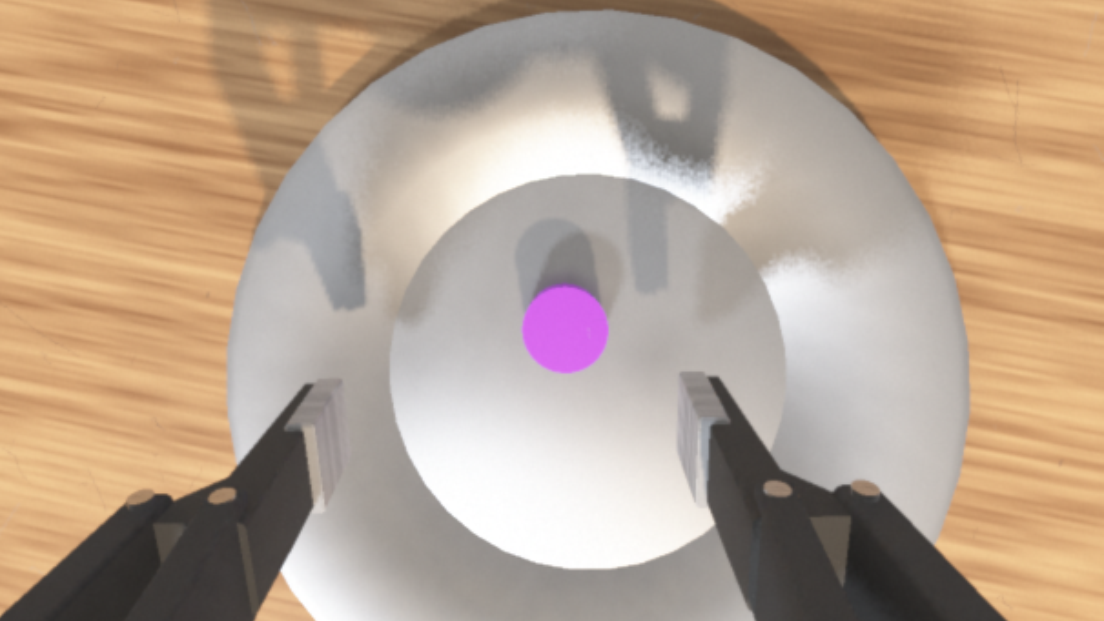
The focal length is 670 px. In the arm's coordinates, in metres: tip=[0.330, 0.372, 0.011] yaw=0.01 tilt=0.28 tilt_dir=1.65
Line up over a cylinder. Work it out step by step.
Cylinder: pixel (565, 328)
Where the gripper would land: (520, 381)
Offset right in the picture ≈ 0.014 m
Offset up in the picture ≈ 0.019 m
Picture right, in the arm's axes = (cos(yaw), sin(yaw)) = (cos(0.01), sin(0.01)) = (1.000, 0.010)
Picture up, in the arm's axes = (-sin(yaw), cos(yaw)) = (-0.010, 1.000)
Move = offset right × picture right + offset up × picture up = 0.014 × (1.000, 0.010) + 0.019 × (-0.010, 1.000) = (0.014, 0.019) m
New position = tip + move = (0.330, 0.372) + (0.014, 0.019) = (0.344, 0.391) m
Length of the move = √(0.014² + 0.019²) = 0.024 m
Lined up already (within 0.02 m)? 0.024 ≥ 0.02, so no
